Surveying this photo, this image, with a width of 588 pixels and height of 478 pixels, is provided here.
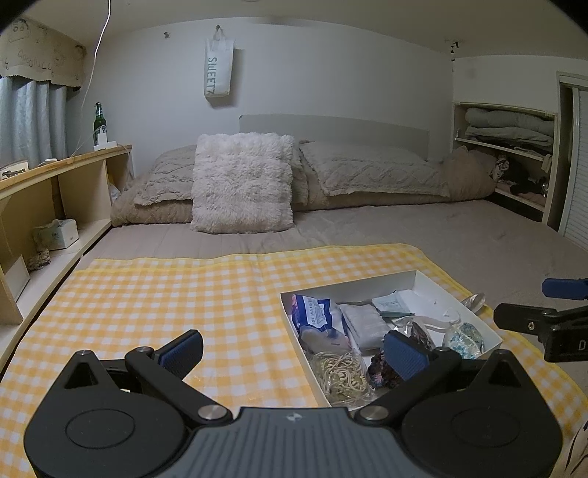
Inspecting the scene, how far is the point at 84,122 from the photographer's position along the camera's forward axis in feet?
3.120

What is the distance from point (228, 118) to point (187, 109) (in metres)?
0.216

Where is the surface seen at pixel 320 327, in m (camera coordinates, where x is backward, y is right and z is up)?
(-0.403, 0.039, -0.087)

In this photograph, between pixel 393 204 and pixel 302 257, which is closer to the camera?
pixel 302 257

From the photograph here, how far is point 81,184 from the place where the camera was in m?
0.823

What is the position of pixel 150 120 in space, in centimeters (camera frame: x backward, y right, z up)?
(-108.1, -71.2, 73.7)

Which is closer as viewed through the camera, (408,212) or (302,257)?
(302,257)

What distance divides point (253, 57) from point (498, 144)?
1503mm

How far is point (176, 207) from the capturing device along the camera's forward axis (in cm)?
95.3

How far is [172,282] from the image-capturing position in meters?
0.609

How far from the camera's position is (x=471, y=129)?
4.462ft

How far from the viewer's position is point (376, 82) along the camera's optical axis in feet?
4.084

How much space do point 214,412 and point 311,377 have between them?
31.2cm

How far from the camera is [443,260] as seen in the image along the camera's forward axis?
728mm

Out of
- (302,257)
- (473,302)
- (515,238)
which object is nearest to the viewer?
(473,302)

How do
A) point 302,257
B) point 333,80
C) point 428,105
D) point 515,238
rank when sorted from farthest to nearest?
point 428,105 > point 333,80 > point 515,238 > point 302,257

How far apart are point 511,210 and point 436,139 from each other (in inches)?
26.66

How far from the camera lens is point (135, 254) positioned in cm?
71.8

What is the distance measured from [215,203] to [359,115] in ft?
3.275

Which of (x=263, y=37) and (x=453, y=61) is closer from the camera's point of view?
(x=263, y=37)

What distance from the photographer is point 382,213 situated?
3.604ft

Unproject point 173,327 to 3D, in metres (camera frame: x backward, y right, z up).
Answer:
(-0.469, -0.224, -0.109)

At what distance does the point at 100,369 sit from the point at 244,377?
33.4 centimetres
